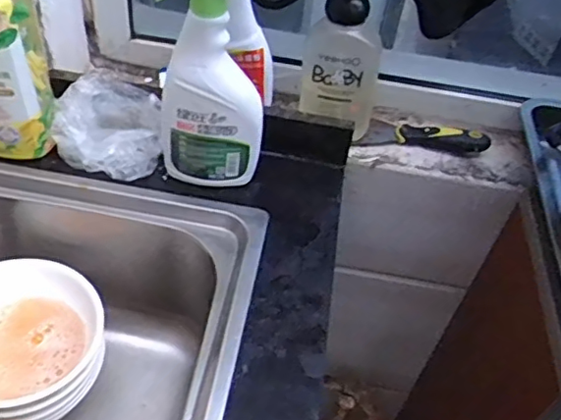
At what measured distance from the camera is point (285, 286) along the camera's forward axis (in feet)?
1.777

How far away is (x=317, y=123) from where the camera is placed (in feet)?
2.092

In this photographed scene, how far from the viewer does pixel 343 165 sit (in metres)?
0.675

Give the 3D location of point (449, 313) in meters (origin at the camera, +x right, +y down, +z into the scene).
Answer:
(0.249, 0.153, 0.861)

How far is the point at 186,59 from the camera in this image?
52.1 cm

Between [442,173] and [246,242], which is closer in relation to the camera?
[246,242]

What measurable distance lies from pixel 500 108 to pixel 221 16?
0.402 meters

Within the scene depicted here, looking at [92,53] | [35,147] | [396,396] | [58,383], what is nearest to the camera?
[58,383]

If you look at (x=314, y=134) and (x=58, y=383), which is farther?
(x=314, y=134)

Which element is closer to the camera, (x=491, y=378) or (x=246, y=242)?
(x=246, y=242)

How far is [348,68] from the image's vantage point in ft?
2.098

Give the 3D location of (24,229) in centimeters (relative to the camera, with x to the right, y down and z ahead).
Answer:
(-28.9, 2.2, 64.9)

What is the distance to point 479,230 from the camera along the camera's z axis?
73.0 cm

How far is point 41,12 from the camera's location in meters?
0.619

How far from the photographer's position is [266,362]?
1.587 ft

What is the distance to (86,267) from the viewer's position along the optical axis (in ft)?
2.187

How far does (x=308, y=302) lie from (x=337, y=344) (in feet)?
1.453

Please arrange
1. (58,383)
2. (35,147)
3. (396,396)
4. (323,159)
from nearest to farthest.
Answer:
(58,383) → (35,147) → (323,159) → (396,396)

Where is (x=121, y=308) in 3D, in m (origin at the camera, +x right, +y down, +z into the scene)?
(-0.188, 0.116, 0.680)

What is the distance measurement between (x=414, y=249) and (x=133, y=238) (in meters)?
0.367

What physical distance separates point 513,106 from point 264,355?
46.1 cm

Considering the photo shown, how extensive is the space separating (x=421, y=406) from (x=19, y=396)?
474mm

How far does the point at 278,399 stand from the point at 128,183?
0.280 metres
